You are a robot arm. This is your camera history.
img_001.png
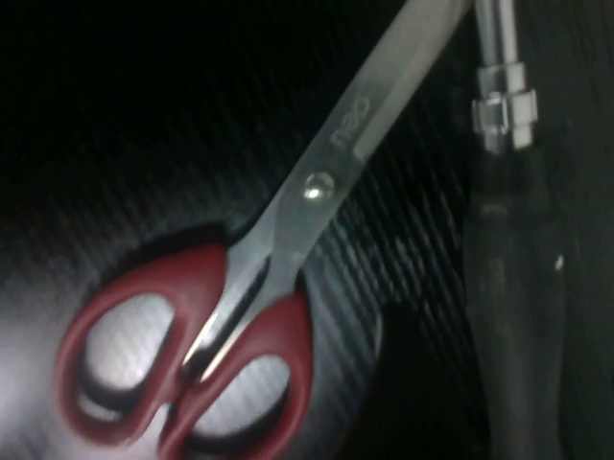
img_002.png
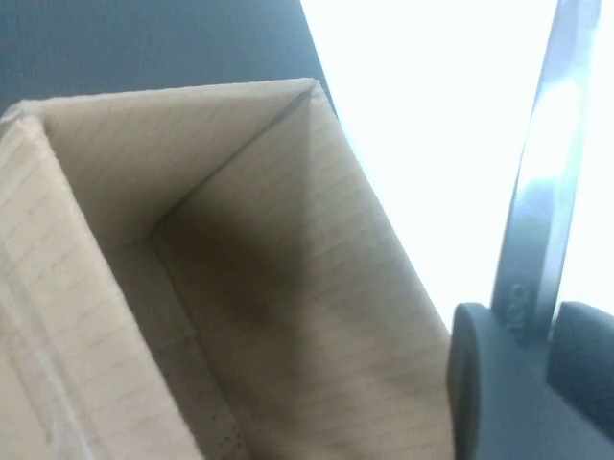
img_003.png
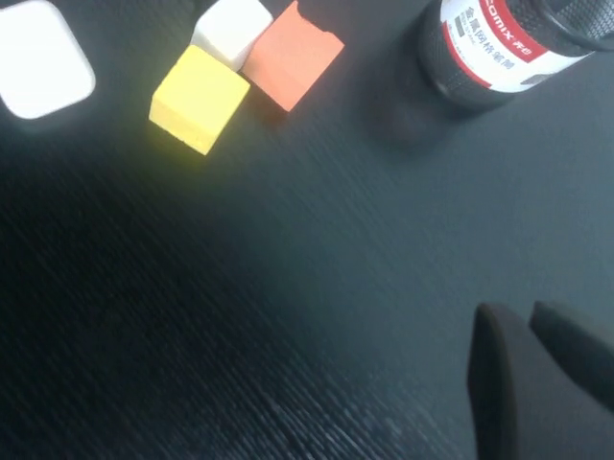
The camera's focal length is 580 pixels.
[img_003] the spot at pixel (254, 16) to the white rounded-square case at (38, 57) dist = 0.10 metres
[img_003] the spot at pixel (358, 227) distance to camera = 0.33 metres
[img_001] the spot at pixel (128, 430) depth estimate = 0.15 metres
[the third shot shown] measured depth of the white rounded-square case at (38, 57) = 0.27 metres
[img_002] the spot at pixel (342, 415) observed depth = 0.22 metres
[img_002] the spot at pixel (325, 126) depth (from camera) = 0.19 metres
